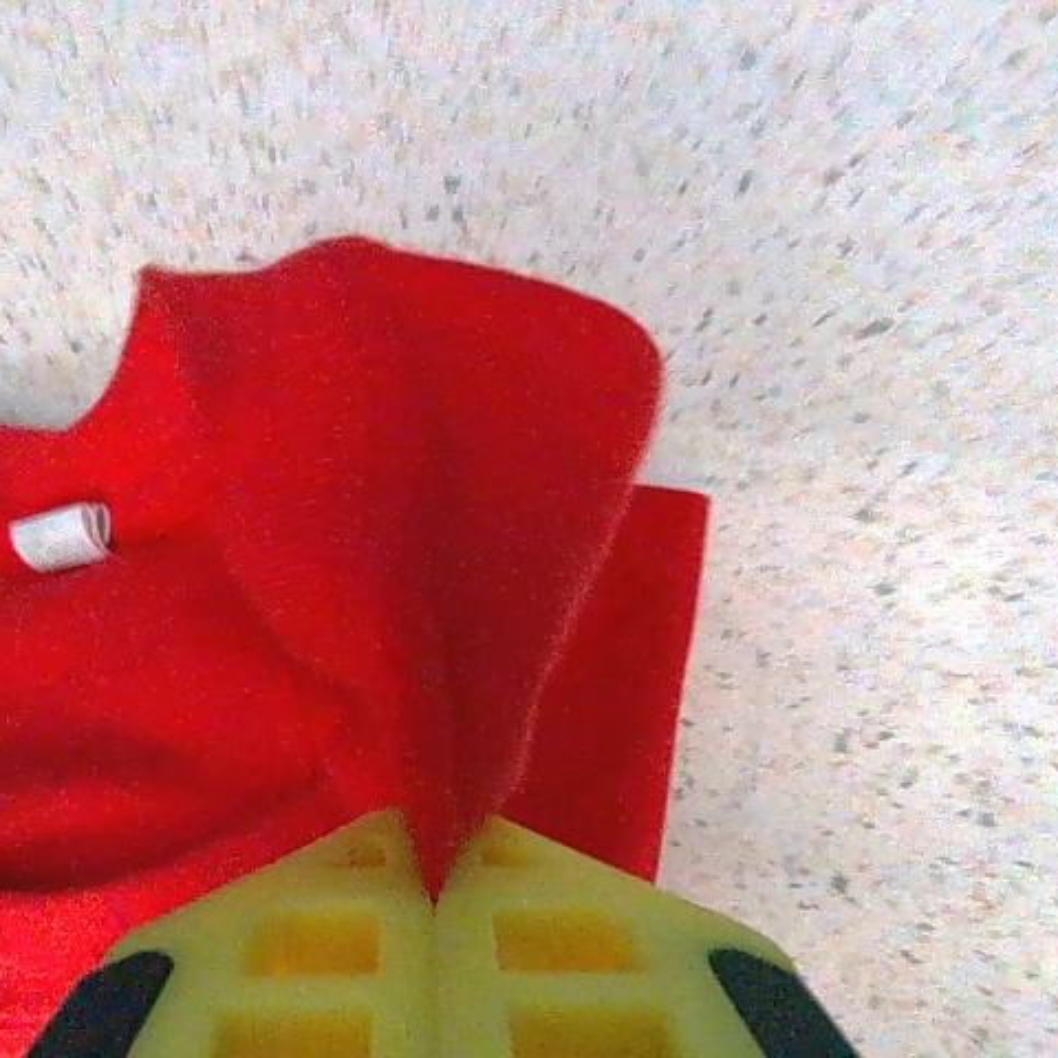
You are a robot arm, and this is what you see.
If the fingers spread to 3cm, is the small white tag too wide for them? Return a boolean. false
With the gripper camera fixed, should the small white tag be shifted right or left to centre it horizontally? right
